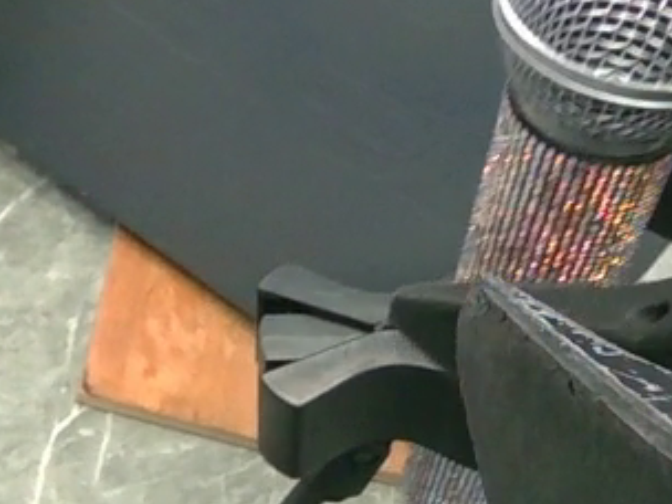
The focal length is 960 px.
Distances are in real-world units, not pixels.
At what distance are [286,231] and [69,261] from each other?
14.6 cm

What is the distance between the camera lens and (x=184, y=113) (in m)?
0.58

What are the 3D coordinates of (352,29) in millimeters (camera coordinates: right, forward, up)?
(8, 540, 127)

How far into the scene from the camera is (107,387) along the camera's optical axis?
55.3 cm

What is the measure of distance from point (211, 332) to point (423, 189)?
0.16 metres

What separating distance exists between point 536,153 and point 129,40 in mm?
421

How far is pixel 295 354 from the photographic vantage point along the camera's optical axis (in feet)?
0.80

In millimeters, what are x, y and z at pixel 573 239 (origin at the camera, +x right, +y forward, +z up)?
(50, 212, 3)

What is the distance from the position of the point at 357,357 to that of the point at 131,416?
35.8 cm

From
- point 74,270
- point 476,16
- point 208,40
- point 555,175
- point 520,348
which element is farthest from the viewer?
point 74,270

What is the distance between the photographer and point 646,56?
0.18 meters

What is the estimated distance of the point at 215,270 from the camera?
1.988ft

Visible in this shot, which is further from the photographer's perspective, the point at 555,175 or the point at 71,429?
the point at 71,429

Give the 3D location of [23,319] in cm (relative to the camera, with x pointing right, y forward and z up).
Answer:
(-19.2, 57.0, -4.1)

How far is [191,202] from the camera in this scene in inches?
23.43

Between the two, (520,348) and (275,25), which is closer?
(520,348)

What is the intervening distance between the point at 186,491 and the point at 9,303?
156mm

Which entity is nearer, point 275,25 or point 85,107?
point 275,25

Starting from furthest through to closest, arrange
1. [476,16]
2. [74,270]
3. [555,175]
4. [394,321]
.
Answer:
[74,270] → [476,16] → [394,321] → [555,175]

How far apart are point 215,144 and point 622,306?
1.400 feet

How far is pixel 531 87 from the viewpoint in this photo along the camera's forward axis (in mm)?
188

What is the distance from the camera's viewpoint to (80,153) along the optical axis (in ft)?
1.97

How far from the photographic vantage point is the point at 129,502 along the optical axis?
0.53 meters
